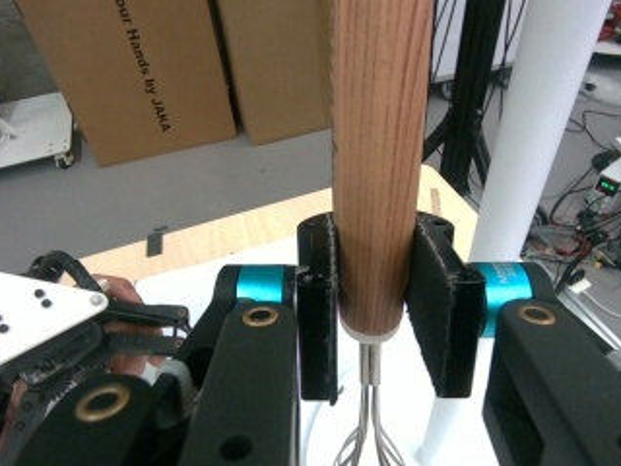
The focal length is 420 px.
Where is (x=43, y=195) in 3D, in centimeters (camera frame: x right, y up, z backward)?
(-113.3, 16.1, -183.1)

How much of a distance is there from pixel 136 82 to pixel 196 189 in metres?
0.49

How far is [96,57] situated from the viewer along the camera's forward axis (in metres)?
1.62

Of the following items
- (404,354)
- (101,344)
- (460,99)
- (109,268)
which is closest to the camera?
(101,344)

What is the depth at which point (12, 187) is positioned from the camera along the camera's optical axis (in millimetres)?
1883

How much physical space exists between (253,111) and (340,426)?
1.67m

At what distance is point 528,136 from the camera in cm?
11.8

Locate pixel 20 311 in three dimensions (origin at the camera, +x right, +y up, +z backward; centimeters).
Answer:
(-14.9, -4.0, -22.2)

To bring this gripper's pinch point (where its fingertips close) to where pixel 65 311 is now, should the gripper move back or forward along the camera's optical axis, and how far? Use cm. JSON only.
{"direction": "forward", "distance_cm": 11.7}

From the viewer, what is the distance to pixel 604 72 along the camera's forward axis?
2166 millimetres

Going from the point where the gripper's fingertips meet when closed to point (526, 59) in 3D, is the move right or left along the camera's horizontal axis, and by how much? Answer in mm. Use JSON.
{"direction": "right", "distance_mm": 44}

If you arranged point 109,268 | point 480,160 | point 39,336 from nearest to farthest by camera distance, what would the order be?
point 39,336 < point 109,268 < point 480,160

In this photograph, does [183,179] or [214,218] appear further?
[183,179]

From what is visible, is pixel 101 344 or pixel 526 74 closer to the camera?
pixel 526 74

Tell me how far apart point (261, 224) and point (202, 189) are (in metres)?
1.24

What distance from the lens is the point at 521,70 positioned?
0.11 metres

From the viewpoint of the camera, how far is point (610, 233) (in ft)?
4.40

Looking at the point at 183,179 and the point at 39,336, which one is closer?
the point at 39,336

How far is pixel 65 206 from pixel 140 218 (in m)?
0.36

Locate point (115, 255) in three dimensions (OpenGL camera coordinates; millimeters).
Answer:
(-274, -31, -605)

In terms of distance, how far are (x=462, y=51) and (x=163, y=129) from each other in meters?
1.29

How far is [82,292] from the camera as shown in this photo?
0.24 metres

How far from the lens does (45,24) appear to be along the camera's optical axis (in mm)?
1497

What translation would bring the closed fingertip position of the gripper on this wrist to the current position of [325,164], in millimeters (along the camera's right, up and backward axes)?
(52, 307, -1732)

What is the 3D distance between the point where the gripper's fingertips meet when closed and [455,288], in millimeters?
43

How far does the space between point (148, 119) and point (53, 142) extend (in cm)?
47.9

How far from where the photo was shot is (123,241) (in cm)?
159.2
